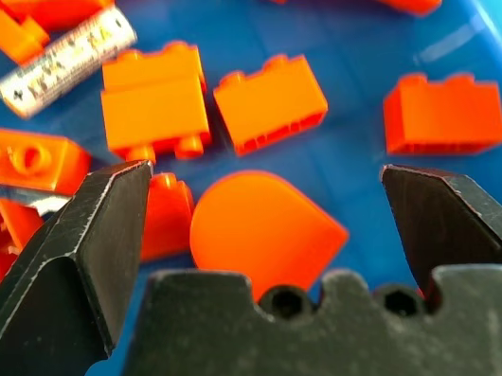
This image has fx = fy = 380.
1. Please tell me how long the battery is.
1.8 in
